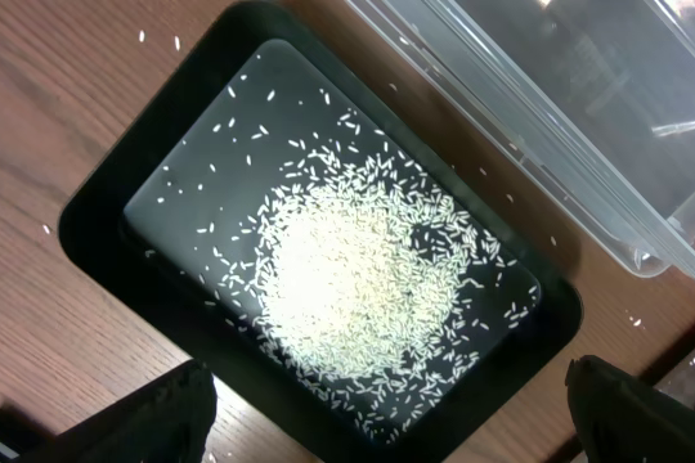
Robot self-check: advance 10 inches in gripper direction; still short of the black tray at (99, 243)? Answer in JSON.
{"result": false}
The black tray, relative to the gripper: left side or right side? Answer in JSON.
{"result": "left"}
